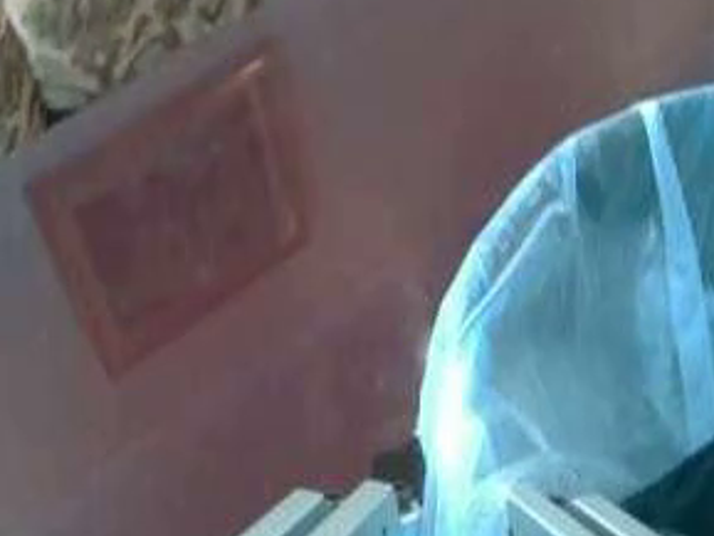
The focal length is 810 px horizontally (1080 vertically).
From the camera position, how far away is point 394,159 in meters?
0.736

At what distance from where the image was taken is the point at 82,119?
2.797 ft

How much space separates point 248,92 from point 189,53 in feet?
0.339

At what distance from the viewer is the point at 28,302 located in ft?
2.324

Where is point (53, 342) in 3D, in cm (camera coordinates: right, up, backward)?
(-25.0, -4.5, -67.6)

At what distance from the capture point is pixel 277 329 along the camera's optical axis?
0.643 m

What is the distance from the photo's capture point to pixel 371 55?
0.837 m

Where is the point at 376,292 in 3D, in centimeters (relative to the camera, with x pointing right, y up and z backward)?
(1.5, -1.4, -64.6)

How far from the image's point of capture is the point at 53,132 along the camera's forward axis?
2.781 feet

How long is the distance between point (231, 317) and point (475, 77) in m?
0.305

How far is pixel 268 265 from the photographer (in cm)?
68.4

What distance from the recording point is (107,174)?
0.797 metres

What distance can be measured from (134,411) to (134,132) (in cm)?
28.8

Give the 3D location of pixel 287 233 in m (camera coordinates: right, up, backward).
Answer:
(-0.061, 0.024, -0.705)

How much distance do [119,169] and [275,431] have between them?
320 mm

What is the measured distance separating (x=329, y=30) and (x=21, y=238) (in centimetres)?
35.3

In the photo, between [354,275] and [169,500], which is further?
[354,275]

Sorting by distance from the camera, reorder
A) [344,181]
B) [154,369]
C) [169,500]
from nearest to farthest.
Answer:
1. [169,500]
2. [154,369]
3. [344,181]

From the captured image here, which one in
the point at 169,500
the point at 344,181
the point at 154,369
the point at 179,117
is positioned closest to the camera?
the point at 169,500

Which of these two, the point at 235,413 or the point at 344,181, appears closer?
the point at 235,413

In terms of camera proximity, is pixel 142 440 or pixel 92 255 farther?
pixel 92 255

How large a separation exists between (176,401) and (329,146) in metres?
0.243

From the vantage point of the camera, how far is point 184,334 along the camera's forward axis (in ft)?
2.151
